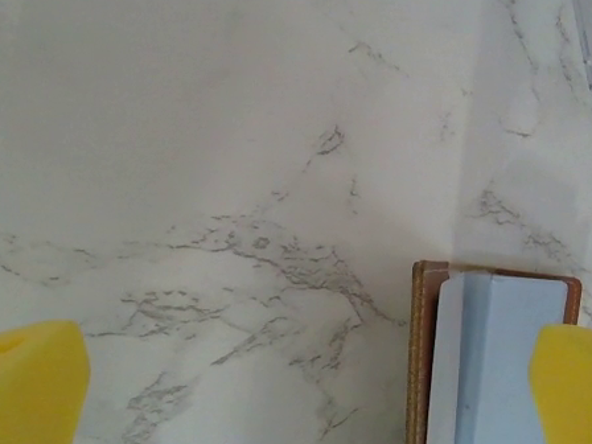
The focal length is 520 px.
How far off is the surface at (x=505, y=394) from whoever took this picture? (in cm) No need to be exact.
22cm
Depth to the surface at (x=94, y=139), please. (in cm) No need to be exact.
15cm
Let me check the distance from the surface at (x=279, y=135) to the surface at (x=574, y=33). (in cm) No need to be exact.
18cm
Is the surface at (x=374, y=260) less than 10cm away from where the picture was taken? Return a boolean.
false
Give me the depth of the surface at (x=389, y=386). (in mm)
206mm
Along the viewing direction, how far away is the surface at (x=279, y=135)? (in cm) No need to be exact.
18cm
